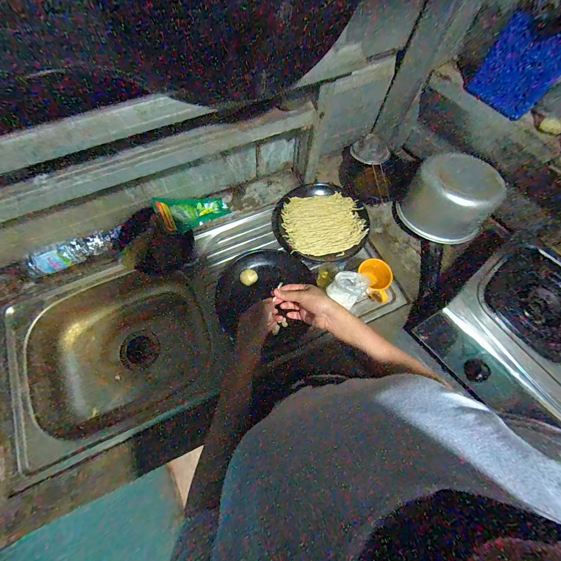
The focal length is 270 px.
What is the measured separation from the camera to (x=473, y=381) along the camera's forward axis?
592mm

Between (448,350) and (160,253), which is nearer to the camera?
(448,350)

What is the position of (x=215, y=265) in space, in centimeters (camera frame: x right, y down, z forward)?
(-17.7, -4.2, 73.3)

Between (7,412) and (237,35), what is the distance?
0.945 metres

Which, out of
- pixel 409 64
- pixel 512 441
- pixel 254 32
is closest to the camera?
pixel 512 441

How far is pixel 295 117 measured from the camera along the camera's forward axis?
645mm

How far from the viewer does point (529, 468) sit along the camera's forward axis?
188mm

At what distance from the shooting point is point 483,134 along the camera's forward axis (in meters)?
0.596

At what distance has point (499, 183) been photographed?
0.589 m

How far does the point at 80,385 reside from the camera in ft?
2.288

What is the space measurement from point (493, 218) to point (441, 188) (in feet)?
0.438

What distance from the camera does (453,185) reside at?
647 mm

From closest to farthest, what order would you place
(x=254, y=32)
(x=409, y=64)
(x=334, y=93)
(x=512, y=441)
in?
(x=512, y=441) → (x=254, y=32) → (x=409, y=64) → (x=334, y=93)

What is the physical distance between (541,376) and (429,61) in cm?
69.8

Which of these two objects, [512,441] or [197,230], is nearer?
[512,441]

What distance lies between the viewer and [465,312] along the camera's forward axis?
0.577m

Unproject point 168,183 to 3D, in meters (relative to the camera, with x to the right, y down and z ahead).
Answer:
(-0.288, -0.250, 0.692)

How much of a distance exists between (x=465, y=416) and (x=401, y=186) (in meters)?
0.649

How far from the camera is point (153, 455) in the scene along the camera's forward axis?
0.535 meters

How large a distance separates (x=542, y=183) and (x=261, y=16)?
64.0cm

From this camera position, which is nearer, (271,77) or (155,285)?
(271,77)

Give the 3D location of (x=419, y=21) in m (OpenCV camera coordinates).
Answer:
(0.293, -0.548, 0.570)

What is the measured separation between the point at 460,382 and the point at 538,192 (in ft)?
1.399
